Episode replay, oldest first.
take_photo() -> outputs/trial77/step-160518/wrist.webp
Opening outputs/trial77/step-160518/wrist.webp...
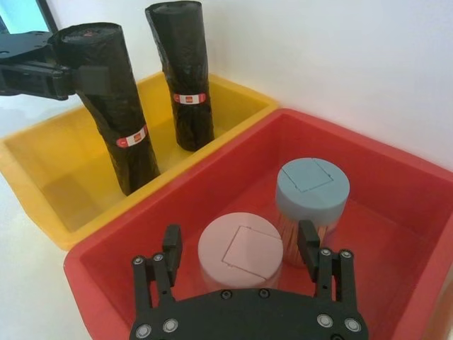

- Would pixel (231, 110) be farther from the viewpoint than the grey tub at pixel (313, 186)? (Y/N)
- Y.
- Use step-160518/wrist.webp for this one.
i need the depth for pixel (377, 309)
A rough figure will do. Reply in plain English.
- The distance from the camera to pixel (377, 309) is 195 mm.
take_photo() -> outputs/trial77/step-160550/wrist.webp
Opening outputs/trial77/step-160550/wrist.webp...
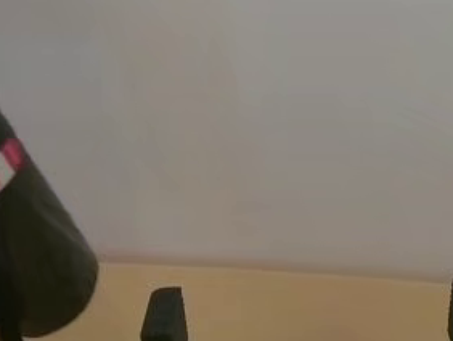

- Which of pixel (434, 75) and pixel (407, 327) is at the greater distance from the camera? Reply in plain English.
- Of the two, pixel (434, 75) and pixel (407, 327), the farther is pixel (407, 327).
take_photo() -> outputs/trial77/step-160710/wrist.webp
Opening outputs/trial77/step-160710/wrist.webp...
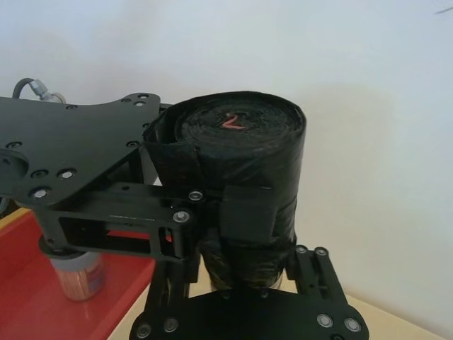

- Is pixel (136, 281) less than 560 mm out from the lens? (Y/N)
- Y.
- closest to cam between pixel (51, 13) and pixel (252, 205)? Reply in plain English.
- For pixel (51, 13) versus pixel (252, 205), closer to the camera is pixel (252, 205).
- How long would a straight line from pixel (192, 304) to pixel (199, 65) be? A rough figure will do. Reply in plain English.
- Pixel (192, 304) and pixel (199, 65) are 199 mm apart.
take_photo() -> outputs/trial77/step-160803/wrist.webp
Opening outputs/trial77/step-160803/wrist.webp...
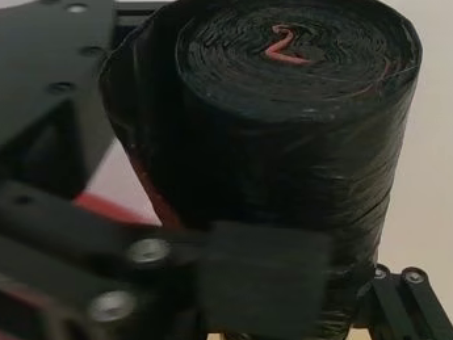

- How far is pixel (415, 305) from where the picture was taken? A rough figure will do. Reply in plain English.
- In this image, the depth of pixel (415, 305) is roughly 141 mm.
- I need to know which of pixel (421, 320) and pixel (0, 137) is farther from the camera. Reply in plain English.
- Depth comparison of pixel (421, 320) and pixel (0, 137): the farther is pixel (421, 320).
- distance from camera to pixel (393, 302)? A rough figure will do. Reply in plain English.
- The distance from the camera to pixel (393, 302) is 141 mm.
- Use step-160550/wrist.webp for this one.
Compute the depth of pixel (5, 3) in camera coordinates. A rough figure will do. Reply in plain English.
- Relative to the camera, pixel (5, 3) sits at a depth of 318 mm.
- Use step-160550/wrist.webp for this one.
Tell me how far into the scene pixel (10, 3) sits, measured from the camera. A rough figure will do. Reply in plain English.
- The z-distance from the camera to pixel (10, 3) is 317 mm.
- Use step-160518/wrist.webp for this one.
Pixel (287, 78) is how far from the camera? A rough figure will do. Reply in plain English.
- Pixel (287, 78) lies at roughly 264 mm from the camera.
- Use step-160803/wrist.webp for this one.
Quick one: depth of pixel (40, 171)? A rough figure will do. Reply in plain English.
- Pixel (40, 171) appears at a camera distance of 91 mm.
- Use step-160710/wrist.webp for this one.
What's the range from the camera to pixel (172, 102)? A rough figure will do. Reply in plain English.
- The estimated depth of pixel (172, 102) from the camera is 274 mm.
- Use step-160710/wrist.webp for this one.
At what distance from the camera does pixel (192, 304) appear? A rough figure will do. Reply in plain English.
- Pixel (192, 304) has a depth from the camera of 111 mm.
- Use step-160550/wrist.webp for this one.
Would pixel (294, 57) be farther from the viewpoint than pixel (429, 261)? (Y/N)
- N.
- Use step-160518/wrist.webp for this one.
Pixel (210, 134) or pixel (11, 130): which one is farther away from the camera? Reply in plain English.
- Of pixel (210, 134) and pixel (11, 130), the one with the larger depth is pixel (11, 130).
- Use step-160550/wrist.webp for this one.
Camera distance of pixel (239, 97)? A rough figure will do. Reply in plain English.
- Pixel (239, 97) has a depth from the camera of 321 mm.
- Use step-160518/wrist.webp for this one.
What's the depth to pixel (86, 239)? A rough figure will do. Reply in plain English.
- Measured from the camera, pixel (86, 239) is 183 mm away.
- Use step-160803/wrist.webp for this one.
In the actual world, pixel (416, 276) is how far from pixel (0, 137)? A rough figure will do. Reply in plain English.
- Going straight from pixel (416, 276) to pixel (0, 137) covers 117 mm.
